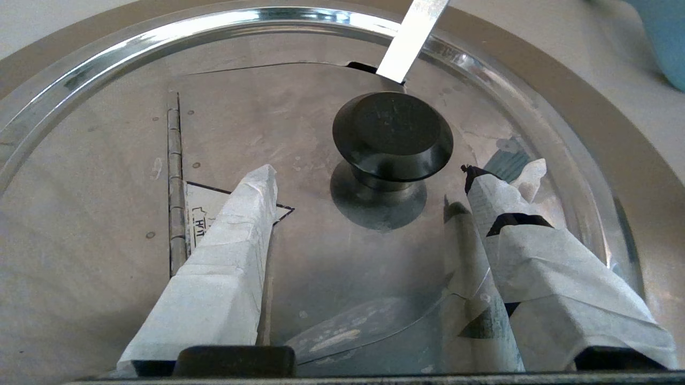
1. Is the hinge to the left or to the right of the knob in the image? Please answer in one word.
Left
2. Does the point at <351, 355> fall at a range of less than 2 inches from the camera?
No
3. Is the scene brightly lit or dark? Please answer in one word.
Bright
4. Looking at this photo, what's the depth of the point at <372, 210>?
5.1 inches
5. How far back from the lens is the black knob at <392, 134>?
4.7 inches
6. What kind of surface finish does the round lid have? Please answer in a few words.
Shiny, reflective metal
